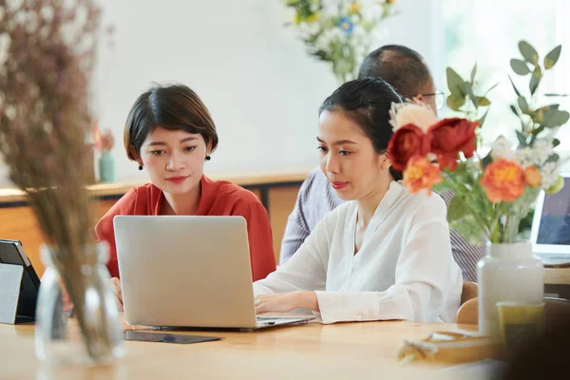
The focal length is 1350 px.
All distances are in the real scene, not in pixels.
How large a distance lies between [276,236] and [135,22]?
1296mm

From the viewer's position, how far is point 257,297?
10.4 feet

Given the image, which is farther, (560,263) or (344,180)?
(560,263)

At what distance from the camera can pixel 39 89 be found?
1894 mm

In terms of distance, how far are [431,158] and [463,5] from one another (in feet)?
21.3

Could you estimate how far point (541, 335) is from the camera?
1011 millimetres

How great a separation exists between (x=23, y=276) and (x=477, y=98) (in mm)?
1219

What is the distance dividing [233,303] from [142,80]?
4066 millimetres

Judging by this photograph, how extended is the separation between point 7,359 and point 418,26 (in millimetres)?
6809

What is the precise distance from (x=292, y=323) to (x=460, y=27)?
608 cm

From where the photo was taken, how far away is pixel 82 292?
2000 mm

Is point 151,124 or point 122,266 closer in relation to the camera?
point 122,266

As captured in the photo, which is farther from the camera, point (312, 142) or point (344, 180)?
point (312, 142)

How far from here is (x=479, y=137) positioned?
2.56m

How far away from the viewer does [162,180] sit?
4.00m

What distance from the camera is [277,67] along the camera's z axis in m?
7.83

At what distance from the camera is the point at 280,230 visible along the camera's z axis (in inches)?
271

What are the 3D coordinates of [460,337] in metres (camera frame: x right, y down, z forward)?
(0.30, 0.25, 2.33)

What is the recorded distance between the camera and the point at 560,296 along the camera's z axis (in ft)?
14.4

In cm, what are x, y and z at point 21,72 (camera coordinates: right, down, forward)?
(-37, -16, 188)

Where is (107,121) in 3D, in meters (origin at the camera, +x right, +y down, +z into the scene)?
(-0.86, -0.33, 6.56)

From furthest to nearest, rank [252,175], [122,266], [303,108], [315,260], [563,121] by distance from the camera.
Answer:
[303,108]
[252,175]
[315,260]
[122,266]
[563,121]

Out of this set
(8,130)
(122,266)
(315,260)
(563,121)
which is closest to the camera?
(8,130)
